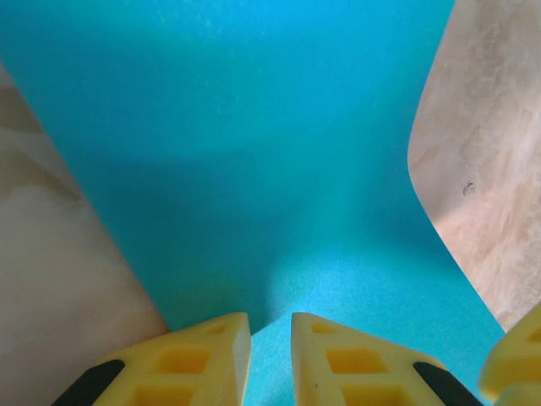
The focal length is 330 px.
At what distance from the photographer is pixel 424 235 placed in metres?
0.142

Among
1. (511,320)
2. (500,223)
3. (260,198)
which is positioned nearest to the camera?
(260,198)

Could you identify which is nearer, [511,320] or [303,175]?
[303,175]

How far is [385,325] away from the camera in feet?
0.451

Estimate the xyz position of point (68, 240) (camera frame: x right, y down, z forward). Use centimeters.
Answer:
(-3.6, 0.6, 6.1)

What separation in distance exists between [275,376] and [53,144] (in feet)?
0.300

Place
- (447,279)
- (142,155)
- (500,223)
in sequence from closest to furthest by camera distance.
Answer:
1. (142,155)
2. (447,279)
3. (500,223)

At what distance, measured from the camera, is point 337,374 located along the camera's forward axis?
0.059 m

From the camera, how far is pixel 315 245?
0.103 meters

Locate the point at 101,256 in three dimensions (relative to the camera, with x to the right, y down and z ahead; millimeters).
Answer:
(-32, 10, 65)

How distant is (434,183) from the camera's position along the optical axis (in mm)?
141

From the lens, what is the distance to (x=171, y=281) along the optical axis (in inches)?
2.96

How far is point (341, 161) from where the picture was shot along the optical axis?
102 millimetres

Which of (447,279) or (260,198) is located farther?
(447,279)

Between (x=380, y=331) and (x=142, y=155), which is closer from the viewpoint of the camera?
(x=142, y=155)

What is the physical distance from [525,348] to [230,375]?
64mm

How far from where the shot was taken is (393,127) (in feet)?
0.371

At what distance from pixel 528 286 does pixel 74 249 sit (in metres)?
0.356

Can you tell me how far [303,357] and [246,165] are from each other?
4.4 cm

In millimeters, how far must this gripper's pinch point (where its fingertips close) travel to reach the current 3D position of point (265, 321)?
4

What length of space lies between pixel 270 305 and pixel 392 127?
7.2 centimetres

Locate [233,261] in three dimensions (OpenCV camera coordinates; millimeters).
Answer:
(-8, 14, 85)

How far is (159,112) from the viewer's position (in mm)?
65

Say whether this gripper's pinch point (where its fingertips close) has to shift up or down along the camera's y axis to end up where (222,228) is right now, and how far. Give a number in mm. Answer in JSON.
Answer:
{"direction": "up", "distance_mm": 29}

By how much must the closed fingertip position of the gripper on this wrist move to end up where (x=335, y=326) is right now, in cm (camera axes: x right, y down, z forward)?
(1.6, -0.5, -1.4)

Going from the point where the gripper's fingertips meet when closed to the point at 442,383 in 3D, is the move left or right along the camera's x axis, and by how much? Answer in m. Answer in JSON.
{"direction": "right", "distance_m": 0.030}

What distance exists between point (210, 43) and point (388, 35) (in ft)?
0.201
